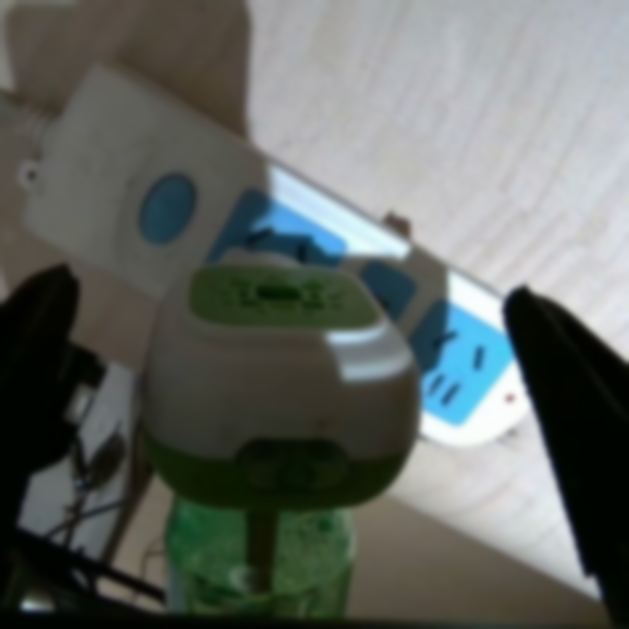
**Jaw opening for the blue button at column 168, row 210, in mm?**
13

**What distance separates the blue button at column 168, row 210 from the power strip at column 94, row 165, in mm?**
24

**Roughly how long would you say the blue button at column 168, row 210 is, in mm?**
21

